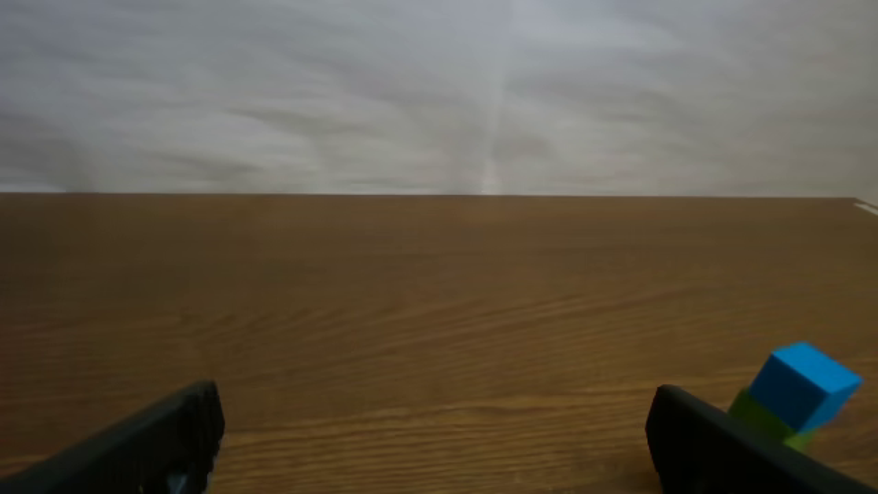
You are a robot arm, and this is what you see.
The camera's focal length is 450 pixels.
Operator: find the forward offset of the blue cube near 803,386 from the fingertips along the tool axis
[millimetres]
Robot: 104mm
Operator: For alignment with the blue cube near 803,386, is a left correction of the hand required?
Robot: no
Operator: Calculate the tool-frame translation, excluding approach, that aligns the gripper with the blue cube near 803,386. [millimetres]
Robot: 177mm to the right, then 83mm down
